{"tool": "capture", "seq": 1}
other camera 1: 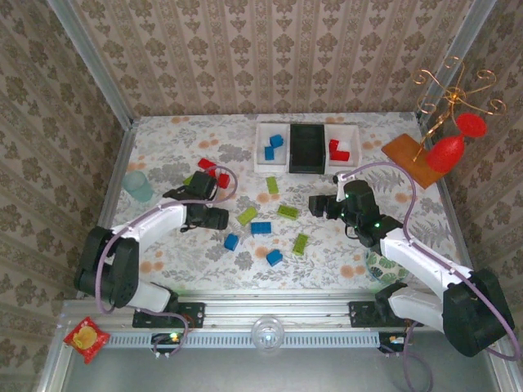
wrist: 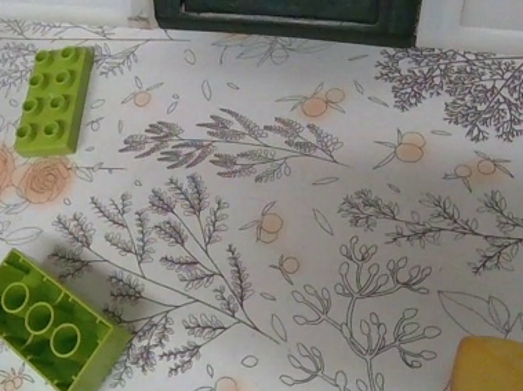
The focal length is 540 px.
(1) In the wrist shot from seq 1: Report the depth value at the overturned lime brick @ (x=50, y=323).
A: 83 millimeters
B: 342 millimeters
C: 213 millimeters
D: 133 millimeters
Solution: C
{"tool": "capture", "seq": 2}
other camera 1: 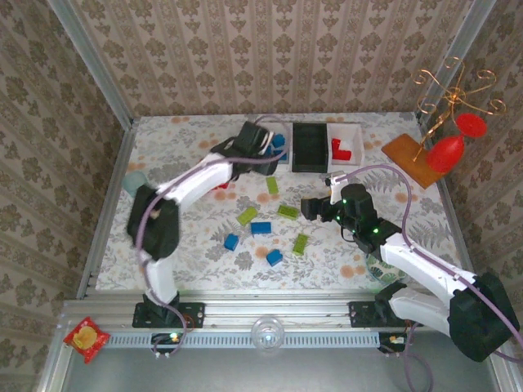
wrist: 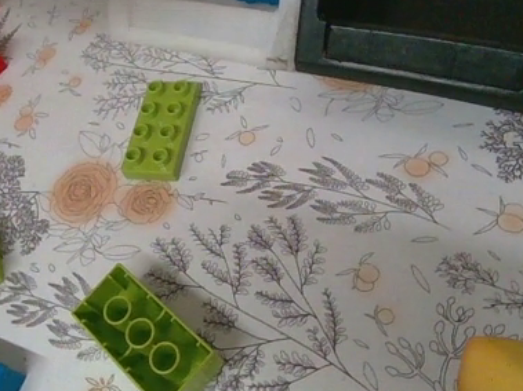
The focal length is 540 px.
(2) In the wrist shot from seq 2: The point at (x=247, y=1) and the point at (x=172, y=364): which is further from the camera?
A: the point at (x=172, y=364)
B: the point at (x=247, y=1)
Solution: B
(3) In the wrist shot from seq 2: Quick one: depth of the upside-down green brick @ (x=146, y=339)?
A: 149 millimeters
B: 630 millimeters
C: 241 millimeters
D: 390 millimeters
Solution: C
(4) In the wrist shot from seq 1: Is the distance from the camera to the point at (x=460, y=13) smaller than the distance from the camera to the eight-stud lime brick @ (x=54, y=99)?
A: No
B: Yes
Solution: B
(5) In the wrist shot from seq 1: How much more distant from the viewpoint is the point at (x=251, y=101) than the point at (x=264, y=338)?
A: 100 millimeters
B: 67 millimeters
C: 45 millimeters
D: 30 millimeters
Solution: C
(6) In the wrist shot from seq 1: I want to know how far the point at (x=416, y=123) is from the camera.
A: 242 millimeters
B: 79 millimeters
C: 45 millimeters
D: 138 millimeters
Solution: A
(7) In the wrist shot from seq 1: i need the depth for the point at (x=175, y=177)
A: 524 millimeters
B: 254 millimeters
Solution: B
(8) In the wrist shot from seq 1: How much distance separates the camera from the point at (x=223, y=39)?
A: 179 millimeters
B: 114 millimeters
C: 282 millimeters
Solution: C
